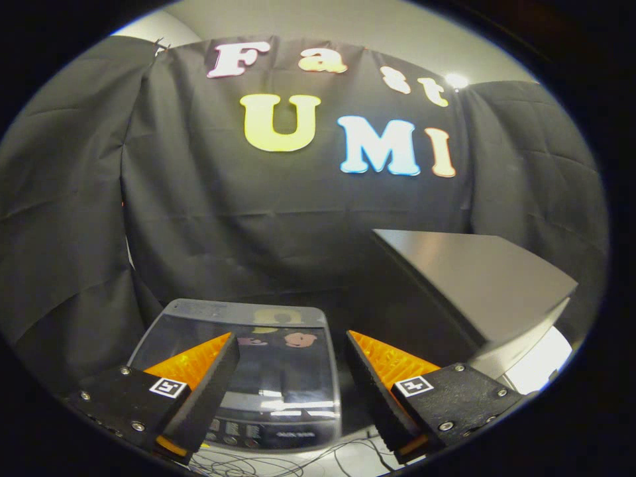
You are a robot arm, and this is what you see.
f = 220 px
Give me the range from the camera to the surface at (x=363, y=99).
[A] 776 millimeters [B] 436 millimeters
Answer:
[A] 776 millimeters
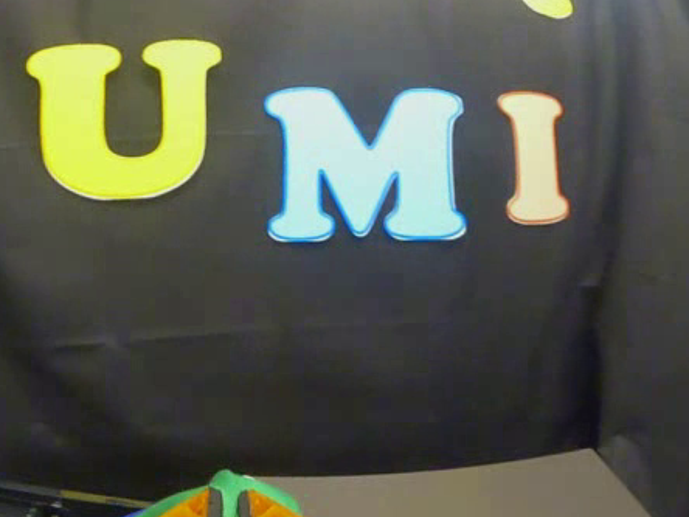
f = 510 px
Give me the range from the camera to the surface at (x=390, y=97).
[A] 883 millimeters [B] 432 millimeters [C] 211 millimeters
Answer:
[A] 883 millimeters
